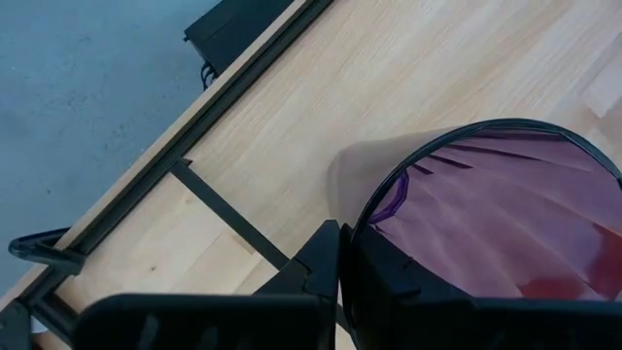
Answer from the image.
point (223, 87) depth (from camera) (millimeters): 374
point (479, 73) range from camera (millimeters): 275
farther of point (515, 29) and point (220, 254): point (220, 254)
point (303, 252) range from camera (millimeters): 77
